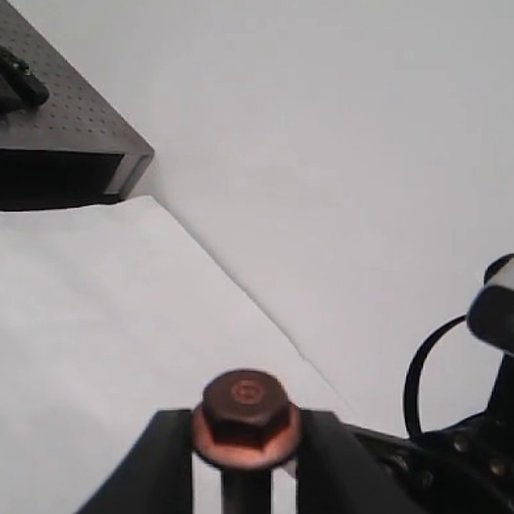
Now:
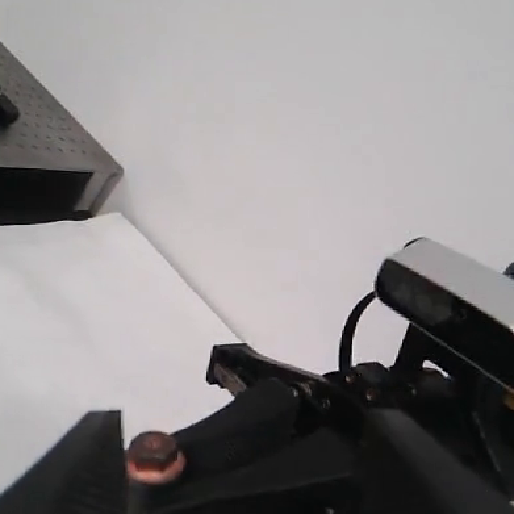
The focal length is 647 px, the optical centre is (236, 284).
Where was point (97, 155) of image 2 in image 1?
[128, 137]
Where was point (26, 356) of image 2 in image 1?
[60, 349]
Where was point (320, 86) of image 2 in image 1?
[364, 59]
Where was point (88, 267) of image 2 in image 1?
[121, 254]
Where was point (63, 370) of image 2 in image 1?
[98, 363]
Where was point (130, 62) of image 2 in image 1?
[162, 39]
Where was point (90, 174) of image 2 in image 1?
[121, 156]
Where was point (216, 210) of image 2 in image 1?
[252, 194]
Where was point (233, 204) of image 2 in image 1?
[270, 187]
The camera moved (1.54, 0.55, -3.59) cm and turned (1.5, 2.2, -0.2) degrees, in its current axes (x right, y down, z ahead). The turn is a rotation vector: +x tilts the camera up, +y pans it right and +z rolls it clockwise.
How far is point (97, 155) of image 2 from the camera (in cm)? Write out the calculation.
Match in image 1: (128, 137)
Lens distortion: small
Without the rotation = (128, 137) rotated by (-1.5, -2.2, 0.2) degrees = (103, 153)
Disparity in x = 103 - 97 = 6 px, too small to triangulate
Depth ~ 92.2 cm
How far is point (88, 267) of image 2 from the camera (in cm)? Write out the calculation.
Match in image 1: (121, 254)
Lens distortion: small
Without the rotation = (121, 254) rotated by (-1.5, -2.2, 0.2) degrees = (95, 270)
Disparity in x = 95 - 88 = 7 px, too small to triangulate
Depth ~ 79.3 cm
